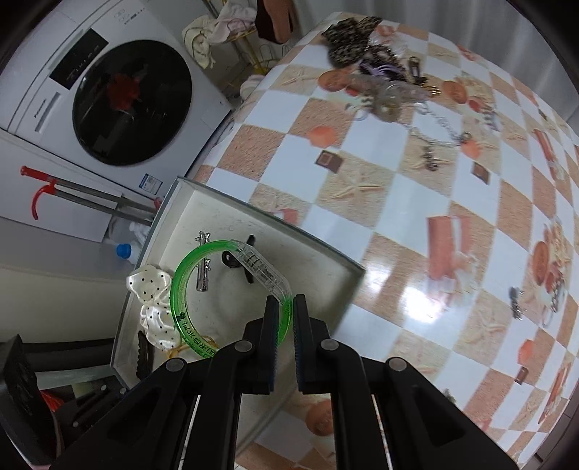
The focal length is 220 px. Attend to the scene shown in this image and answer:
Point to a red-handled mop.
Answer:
[37, 174]

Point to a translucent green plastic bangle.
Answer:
[181,289]

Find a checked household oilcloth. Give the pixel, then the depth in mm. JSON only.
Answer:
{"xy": [416, 217], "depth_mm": 179}

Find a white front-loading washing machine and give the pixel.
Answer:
(109,94)

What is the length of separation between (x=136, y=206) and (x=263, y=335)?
2.404 feet

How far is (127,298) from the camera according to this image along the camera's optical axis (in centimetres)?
21.8

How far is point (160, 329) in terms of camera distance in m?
0.187

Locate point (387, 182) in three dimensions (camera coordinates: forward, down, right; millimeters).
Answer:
(191, -62, 100)

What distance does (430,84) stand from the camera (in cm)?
18.9

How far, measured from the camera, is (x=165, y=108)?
25.43 inches

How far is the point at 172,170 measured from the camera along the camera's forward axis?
0.860m

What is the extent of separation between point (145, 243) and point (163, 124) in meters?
0.741

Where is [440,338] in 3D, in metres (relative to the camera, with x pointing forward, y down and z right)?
(0.154, 0.084, 0.144)

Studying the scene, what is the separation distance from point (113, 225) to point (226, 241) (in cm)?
93.5

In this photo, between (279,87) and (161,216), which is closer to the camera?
(161,216)

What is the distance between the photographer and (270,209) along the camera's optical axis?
0.218 metres

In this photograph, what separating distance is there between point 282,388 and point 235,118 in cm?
32.0

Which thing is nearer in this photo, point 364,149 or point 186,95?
point 364,149

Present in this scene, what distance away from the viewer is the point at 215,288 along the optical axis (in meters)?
0.215

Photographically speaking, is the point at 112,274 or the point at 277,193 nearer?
the point at 277,193

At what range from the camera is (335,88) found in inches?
8.77
